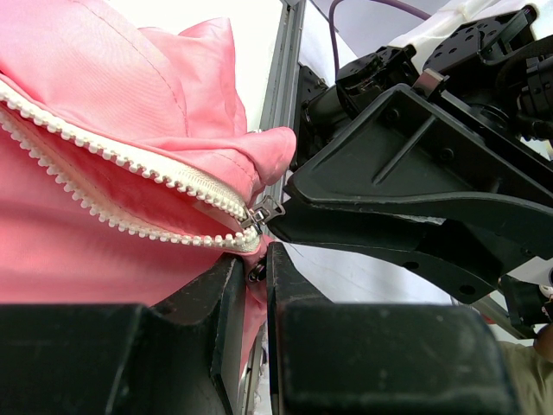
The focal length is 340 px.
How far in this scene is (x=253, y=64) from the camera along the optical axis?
1.422 feet

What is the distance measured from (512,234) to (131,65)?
0.164 meters

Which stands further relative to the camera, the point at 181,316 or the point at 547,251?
the point at 547,251

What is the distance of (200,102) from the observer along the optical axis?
0.195 metres

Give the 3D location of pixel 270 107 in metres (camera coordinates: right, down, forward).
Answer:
(0.000, -0.130, 0.428)

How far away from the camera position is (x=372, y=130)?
0.507ft

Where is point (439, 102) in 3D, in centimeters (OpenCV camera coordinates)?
(8.2, -5.2, 16.3)

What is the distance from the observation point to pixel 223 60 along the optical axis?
8.10 inches

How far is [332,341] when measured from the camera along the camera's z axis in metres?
0.032

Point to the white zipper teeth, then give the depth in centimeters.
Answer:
(130, 160), 9.8 centimeters

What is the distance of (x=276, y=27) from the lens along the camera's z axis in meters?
0.511

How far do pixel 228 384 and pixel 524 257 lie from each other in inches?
6.50

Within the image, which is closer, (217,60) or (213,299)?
(213,299)

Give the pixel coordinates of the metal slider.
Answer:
[262, 211]

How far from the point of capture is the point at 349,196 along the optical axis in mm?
126

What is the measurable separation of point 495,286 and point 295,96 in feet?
1.217

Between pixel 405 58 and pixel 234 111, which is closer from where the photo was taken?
pixel 234 111

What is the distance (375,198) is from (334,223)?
0.029 metres

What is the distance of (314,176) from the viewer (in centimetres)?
12.8
